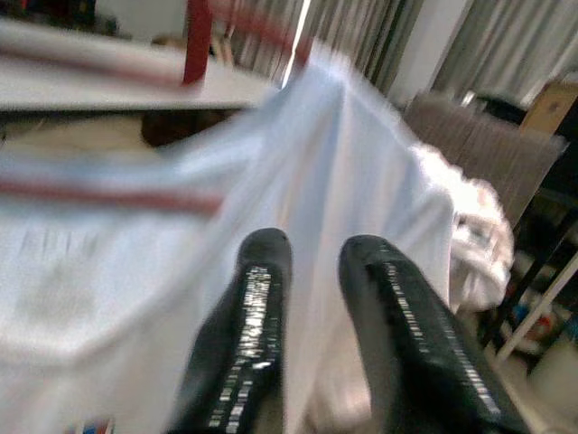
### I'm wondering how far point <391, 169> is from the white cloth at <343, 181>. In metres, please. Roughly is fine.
Estimated: 0.03 m.

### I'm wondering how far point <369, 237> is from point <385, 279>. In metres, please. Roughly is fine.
Estimated: 0.03 m.

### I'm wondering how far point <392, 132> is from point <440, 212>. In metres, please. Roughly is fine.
Estimated: 0.05 m.

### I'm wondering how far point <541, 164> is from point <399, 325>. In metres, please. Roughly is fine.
Estimated: 0.90 m.

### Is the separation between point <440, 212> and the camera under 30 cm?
yep

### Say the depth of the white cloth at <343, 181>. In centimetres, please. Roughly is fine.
Somewhere near 18 cm.

